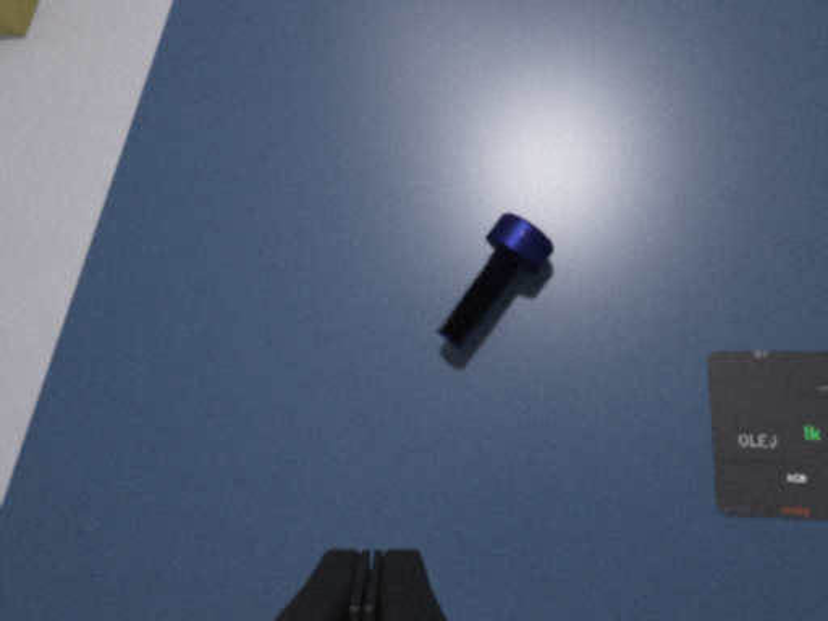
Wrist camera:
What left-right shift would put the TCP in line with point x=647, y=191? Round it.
right 10 cm
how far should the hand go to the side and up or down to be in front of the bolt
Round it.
right 4 cm, up 8 cm
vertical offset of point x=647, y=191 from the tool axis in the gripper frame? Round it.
up 11 cm
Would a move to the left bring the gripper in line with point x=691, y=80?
no
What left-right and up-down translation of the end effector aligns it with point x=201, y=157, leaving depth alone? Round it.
left 8 cm, up 13 cm
